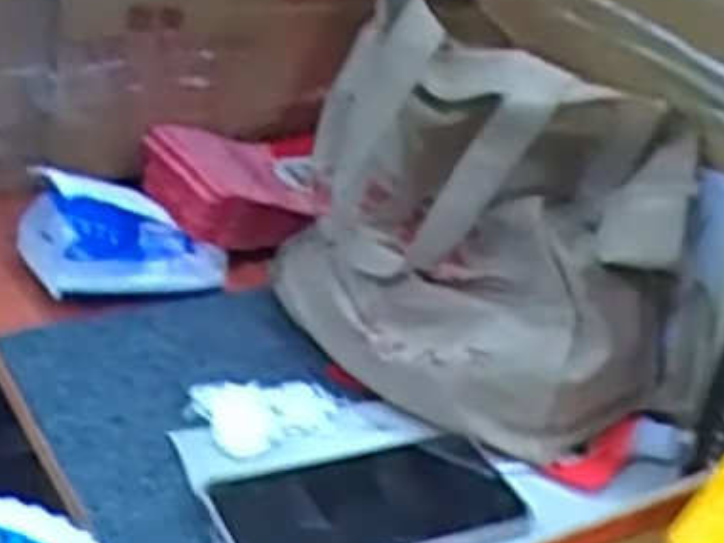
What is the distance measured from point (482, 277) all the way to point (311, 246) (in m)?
0.12

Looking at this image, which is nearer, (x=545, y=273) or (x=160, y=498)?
(x=160, y=498)

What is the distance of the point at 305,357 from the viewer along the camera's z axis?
2.486 feet

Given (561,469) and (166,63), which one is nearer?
(561,469)

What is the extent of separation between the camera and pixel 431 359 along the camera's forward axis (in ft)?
2.23

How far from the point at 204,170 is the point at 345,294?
0.816ft

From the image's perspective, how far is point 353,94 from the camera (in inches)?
28.73

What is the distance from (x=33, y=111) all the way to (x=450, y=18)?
0.32 metres

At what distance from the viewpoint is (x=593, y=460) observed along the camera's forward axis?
26.98 inches

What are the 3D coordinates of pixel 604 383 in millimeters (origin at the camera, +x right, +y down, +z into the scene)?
(131, 62, 682)

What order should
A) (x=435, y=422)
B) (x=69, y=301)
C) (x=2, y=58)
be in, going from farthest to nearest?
(x=2, y=58), (x=69, y=301), (x=435, y=422)

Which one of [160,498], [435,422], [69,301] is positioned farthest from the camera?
[69,301]

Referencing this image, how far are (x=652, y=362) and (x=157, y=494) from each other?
0.28 m

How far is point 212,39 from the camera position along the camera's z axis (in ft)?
3.00

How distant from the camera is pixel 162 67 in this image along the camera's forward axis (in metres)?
0.92

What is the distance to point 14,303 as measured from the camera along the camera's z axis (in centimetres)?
79.9

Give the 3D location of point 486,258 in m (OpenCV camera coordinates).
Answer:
(0.070, -0.007, 0.711)

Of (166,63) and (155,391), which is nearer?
(155,391)

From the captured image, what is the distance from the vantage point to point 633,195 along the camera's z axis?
67.1 cm

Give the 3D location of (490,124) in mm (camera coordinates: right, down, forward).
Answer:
(67, -77, 674)

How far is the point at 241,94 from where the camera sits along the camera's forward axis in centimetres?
98.4

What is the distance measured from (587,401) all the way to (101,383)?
277 mm

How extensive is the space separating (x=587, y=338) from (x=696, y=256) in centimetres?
7.1
